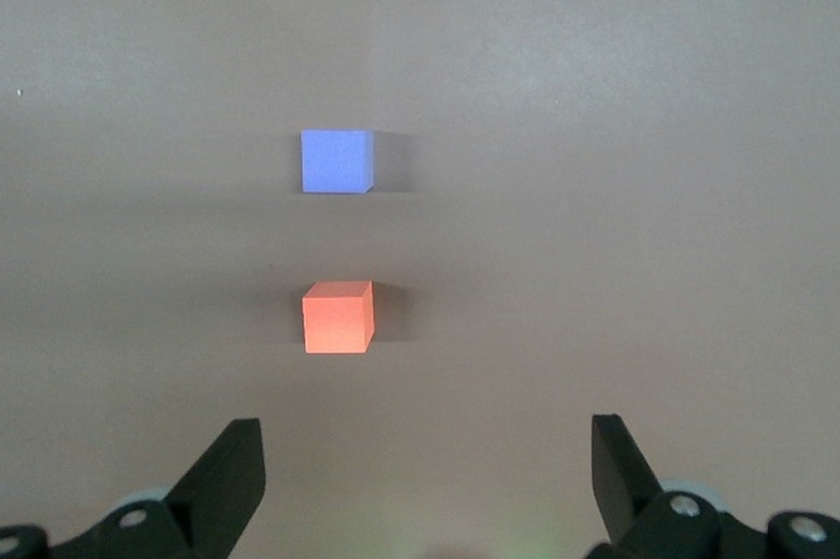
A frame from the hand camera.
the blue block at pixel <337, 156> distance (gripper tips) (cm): 40.9
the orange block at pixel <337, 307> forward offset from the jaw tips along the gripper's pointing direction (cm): 39.7
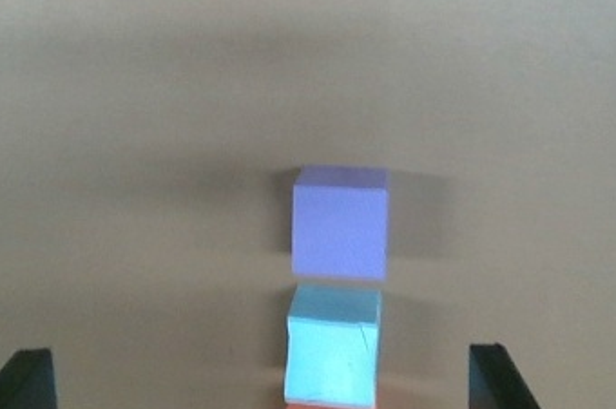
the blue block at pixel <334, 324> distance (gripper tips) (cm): 31.5
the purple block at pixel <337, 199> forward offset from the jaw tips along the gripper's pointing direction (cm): 28.4
